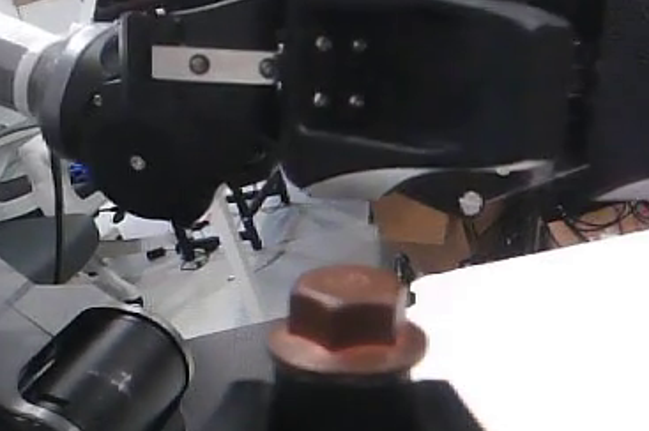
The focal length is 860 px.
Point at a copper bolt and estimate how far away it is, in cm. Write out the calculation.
Position in the image: (345, 327)
Endpoints: (285, 321), (409, 321)
Size in pixels = 409 - 285 = 124 px
Physical size ~ 1.6 cm
Distance from the camera = focal length * physical size / size in pixels = 860 * 1.6 / 124 = 11.1 cm
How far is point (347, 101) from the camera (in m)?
0.18
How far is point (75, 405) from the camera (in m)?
0.40
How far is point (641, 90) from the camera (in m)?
0.19
